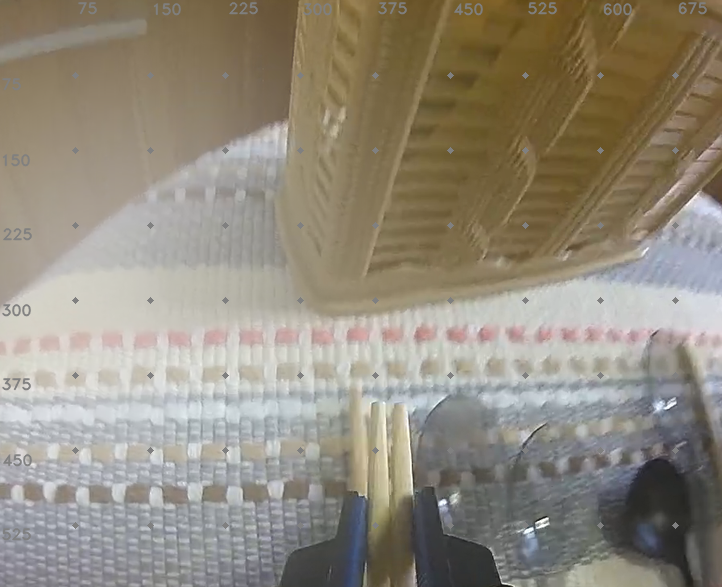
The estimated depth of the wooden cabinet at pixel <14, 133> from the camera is 29.6 centimetres.
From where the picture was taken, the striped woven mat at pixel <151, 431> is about 14.9 centimetres away.
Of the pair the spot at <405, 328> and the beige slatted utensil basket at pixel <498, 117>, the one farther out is the spot at <405, 328>.
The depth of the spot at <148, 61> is 28.5 centimetres.
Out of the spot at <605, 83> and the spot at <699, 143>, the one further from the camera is the spot at <699, 143>.
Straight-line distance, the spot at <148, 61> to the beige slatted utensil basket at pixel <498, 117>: 26.6 centimetres.
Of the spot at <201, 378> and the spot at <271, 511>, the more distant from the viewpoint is the spot at <201, 378>.
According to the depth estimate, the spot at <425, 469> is 15.5 centimetres from the camera.
